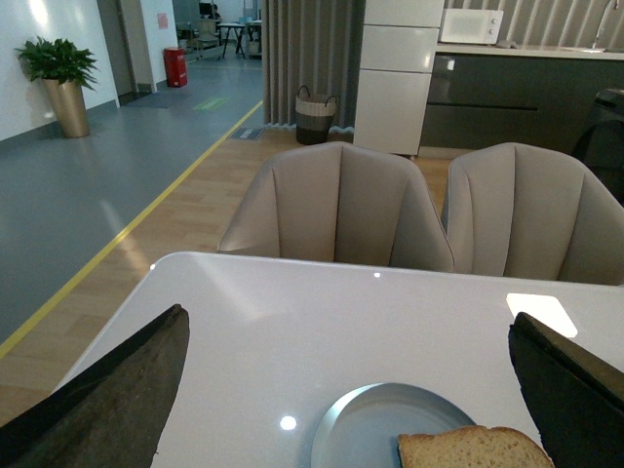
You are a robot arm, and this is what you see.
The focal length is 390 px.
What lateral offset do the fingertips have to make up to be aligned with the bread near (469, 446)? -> Approximately 15.4 cm to the right.
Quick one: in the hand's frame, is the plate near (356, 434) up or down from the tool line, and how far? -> Looks like 34.3 cm down.
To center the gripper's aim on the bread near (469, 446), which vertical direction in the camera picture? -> Down.
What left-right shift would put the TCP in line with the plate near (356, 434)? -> About 4.2 cm to the right.
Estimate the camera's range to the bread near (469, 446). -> The bread near (469, 446) sits about 39.6 cm away.
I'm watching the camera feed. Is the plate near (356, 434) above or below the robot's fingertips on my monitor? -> In the image, the plate near (356, 434) is below the robot's fingertips.
